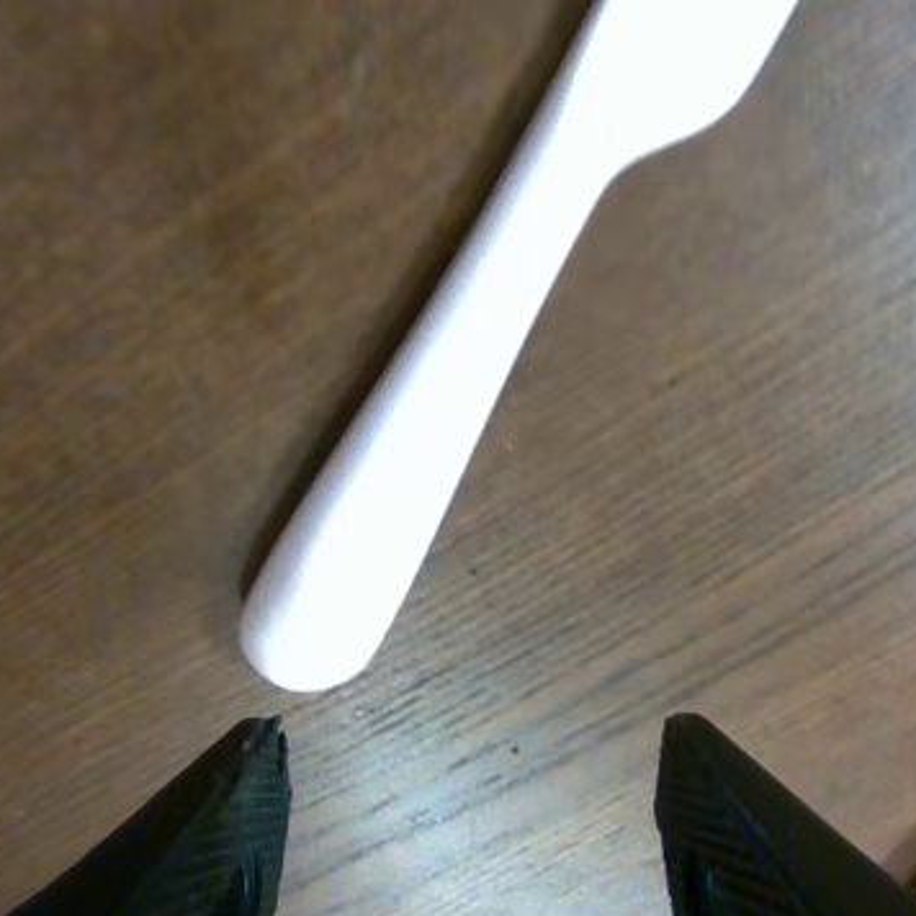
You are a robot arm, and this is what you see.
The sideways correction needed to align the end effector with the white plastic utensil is 2.5 cm right.
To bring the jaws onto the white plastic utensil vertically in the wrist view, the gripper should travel 7.2 cm up.
